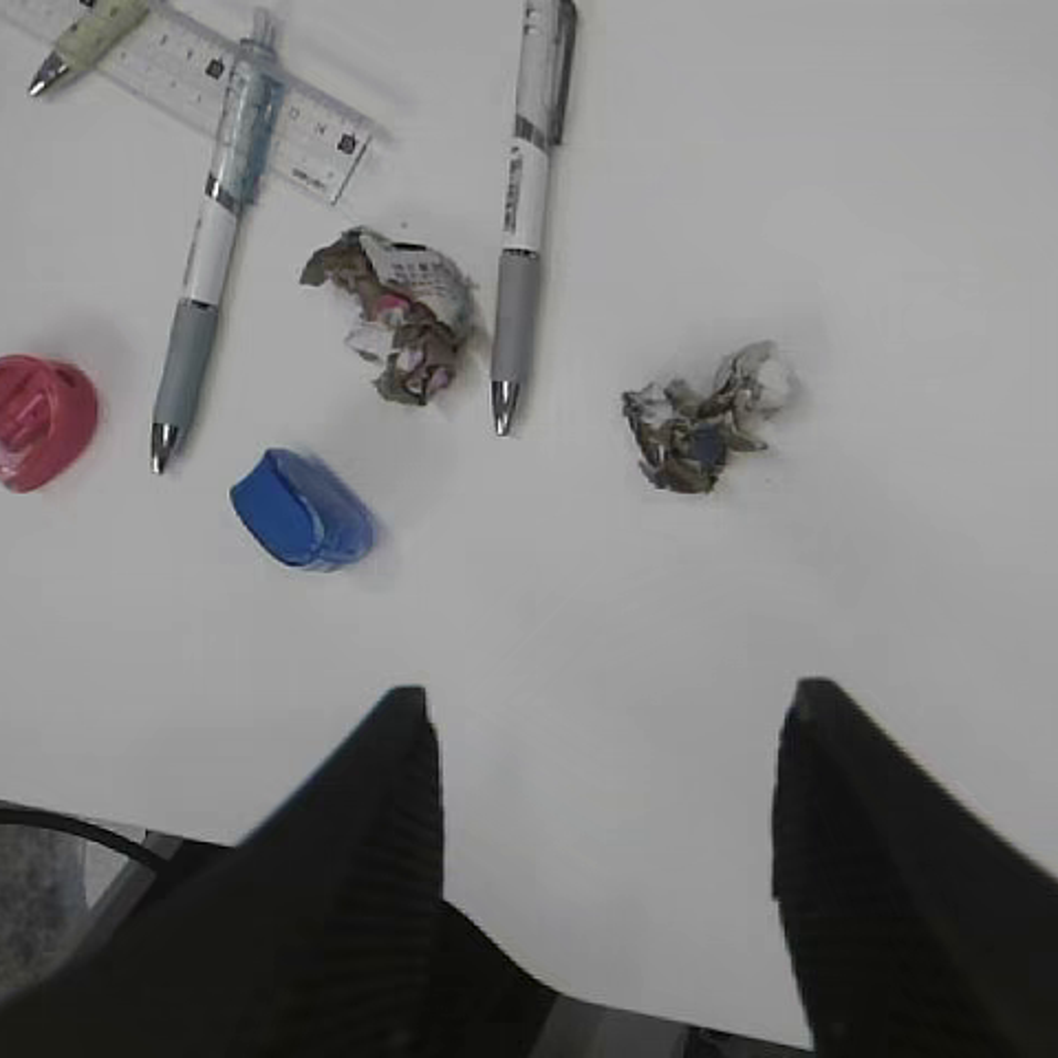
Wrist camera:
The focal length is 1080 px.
- From this vantage point, how far off is the pen at x=525, y=214? Measure in millimeters.
- ~325 millimetres
- From this vantage point, how far off is the blue pencil sharpener at x=294, y=505? Measure in millimeters.
- ~307 millimetres
- From this vantage point, how far off is the pink sharpener at x=25, y=408? Measure in millimeters.
- ~344 millimetres
